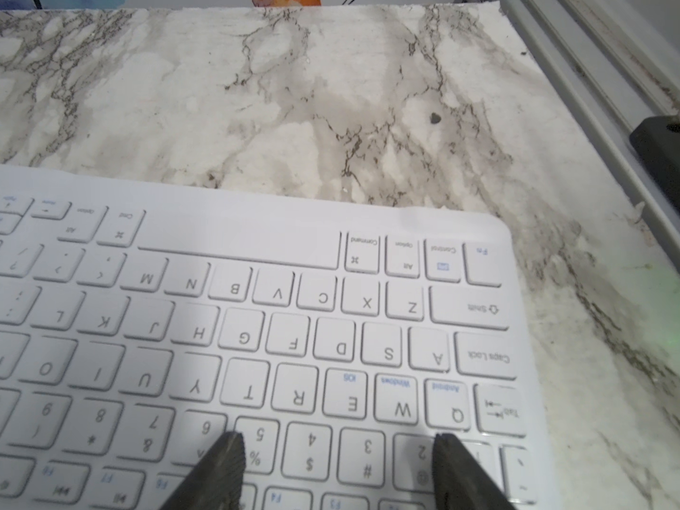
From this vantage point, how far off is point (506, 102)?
~7.4 inches
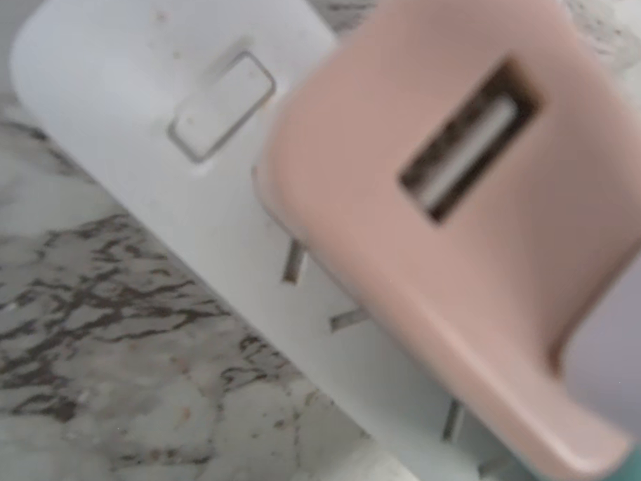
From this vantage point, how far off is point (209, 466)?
~4.0 inches
